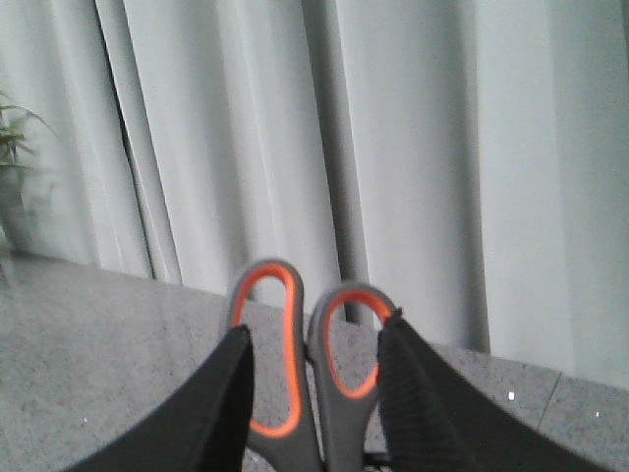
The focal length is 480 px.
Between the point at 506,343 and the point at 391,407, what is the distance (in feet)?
1.221

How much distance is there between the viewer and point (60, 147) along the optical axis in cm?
79.7

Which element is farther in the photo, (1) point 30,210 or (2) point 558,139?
(1) point 30,210

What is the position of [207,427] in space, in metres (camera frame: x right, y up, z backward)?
(-0.016, -0.030, -0.072)

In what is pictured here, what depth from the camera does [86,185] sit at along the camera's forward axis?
2.549 feet

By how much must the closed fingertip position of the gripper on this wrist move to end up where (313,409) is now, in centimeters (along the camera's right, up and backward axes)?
(-0.3, -4.5, -8.4)

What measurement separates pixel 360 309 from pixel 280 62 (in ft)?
0.893

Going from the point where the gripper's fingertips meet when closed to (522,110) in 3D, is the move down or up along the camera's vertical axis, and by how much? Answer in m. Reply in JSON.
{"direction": "up", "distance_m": 0.119}

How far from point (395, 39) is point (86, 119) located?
19.28 inches

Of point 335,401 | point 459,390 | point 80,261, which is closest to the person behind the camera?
point 459,390

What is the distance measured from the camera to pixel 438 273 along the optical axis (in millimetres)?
465

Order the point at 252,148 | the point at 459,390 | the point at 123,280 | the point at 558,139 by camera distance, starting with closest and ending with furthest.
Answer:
the point at 459,390, the point at 558,139, the point at 252,148, the point at 123,280

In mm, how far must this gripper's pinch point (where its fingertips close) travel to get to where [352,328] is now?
400

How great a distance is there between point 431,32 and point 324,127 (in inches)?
5.69

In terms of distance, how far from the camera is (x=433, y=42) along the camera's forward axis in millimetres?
416

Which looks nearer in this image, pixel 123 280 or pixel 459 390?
pixel 459 390

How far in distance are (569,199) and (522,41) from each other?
0.120 metres

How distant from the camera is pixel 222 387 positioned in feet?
0.272

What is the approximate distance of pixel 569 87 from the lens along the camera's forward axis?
0.341 metres

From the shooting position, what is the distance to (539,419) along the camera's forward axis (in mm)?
347

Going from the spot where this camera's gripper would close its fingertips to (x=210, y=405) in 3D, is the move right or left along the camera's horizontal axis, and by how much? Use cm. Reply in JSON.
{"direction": "left", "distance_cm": 1.8}

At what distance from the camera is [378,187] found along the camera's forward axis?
1.503ft

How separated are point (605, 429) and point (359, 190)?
0.270 meters

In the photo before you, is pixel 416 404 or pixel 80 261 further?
pixel 80 261

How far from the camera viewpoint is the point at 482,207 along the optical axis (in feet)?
1.375

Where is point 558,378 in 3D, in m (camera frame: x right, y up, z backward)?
(0.195, -0.124, -0.394)

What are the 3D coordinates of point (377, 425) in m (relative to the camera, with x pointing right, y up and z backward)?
(0.044, -0.147, -0.356)
